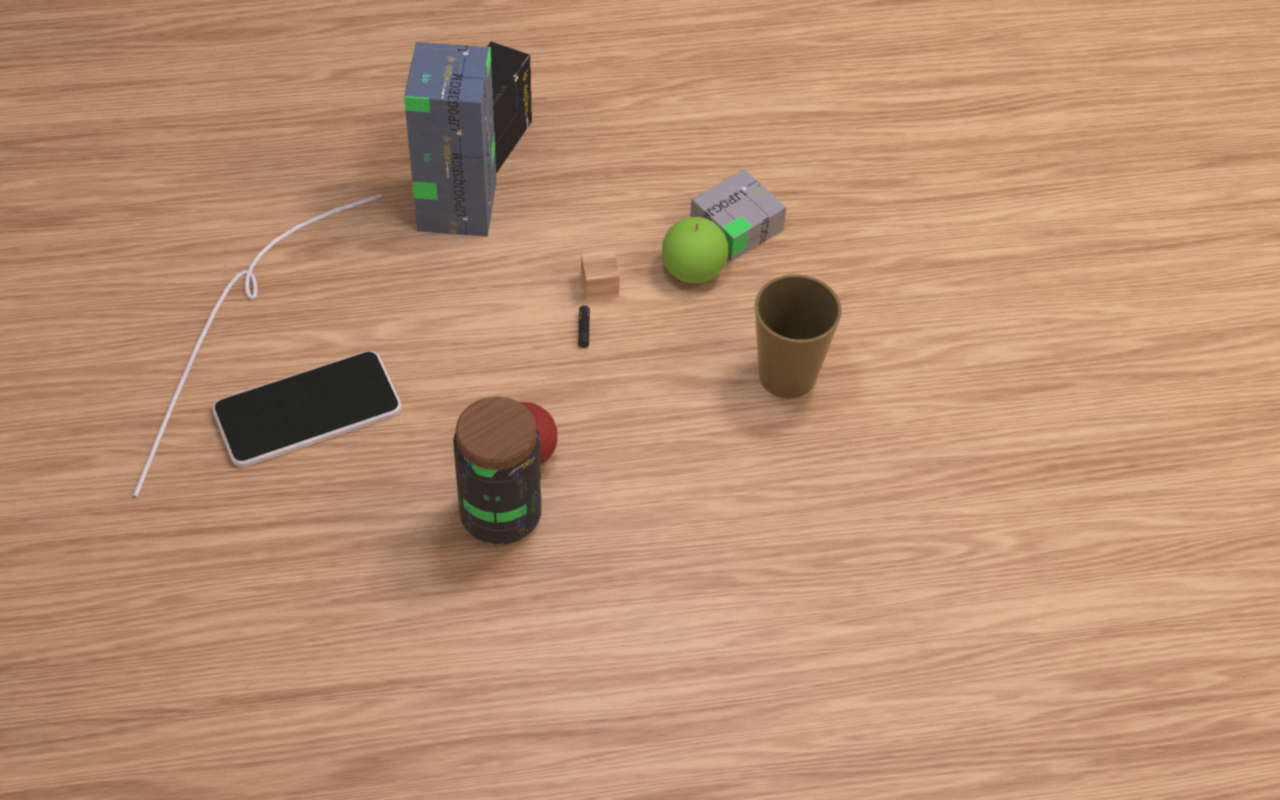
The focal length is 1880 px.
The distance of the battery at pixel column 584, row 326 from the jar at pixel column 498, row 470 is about 27 centimeters.
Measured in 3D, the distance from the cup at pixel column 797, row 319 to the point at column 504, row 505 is 34 centimeters.
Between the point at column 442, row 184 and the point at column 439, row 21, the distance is 31 centimeters.
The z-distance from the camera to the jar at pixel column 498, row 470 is 155 centimeters.
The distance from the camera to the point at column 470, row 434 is 155 centimeters.
